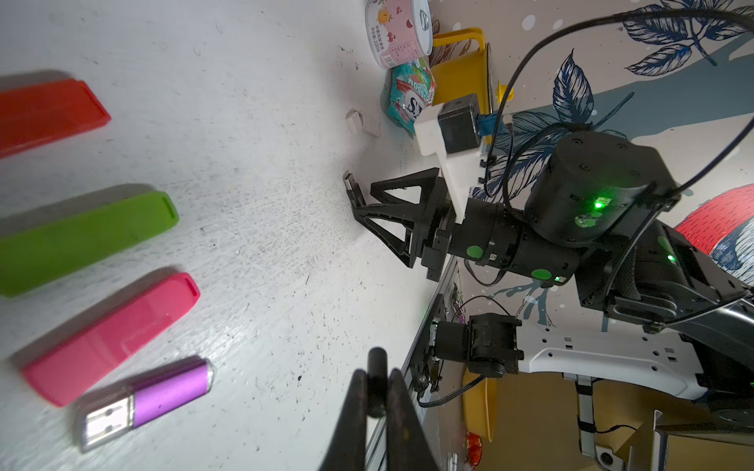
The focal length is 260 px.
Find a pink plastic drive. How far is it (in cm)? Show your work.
Location: (77, 364)
Endpoints: (102, 318), (128, 358)
Size in pixels = sqrt((128 - 102)^2 + (358 - 318)^2) = 48 px
Real size ≈ 1.8 cm
Distance from the camera = focal length * real size / size in pixels = 260 * 1.8 / 48 = 9.8 cm
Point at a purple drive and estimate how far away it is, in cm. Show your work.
Location: (158, 395)
Endpoints: (135, 383), (152, 419)
Size in pixels = sqrt((152 - 135)^2 + (419 - 383)^2) = 40 px
Real size ≈ 1.7 cm
Distance from the camera = focal length * real size / size in pixels = 260 * 1.7 / 40 = 11.1 cm
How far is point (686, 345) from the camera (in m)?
0.337
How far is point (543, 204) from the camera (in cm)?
20.1
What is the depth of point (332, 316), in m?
0.247
